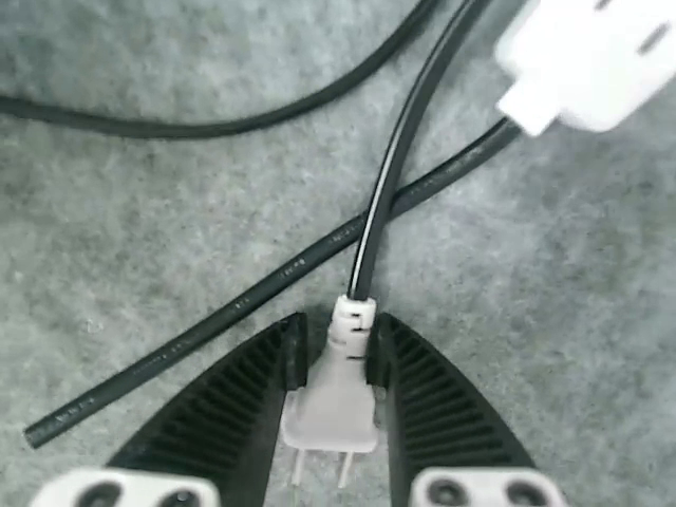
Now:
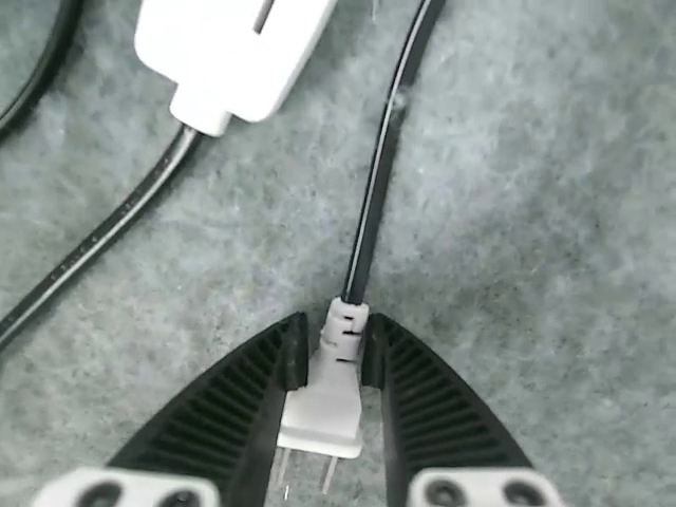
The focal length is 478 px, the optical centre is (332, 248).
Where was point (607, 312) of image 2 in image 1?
out of view
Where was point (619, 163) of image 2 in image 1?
out of view
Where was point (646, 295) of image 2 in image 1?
out of view
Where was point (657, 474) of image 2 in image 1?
out of view
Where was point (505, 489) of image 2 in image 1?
on the gripper
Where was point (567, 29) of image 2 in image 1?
out of view
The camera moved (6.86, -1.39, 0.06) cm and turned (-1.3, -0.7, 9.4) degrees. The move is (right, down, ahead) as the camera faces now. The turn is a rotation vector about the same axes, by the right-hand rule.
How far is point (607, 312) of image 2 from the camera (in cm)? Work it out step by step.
Match in image 1: out of view, so can't triangulate
Depth ~ 13.9 cm
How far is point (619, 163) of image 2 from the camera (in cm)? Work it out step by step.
Match in image 1: out of view, so can't triangulate
Depth ~ 12.7 cm
